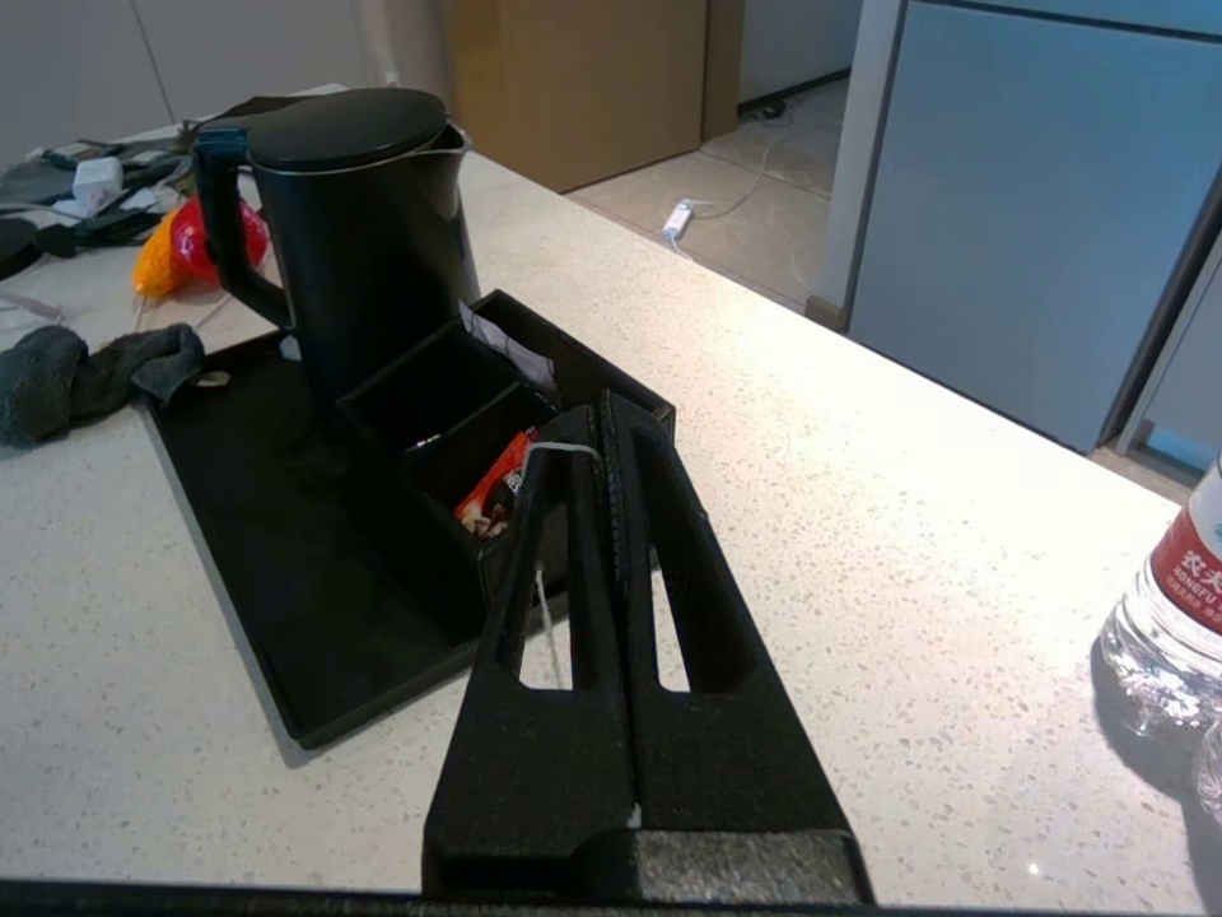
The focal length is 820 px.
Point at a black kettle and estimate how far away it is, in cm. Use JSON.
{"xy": [351, 154], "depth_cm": 44.0}
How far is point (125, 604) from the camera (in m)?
0.466
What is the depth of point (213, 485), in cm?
53.3
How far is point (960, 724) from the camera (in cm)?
35.6
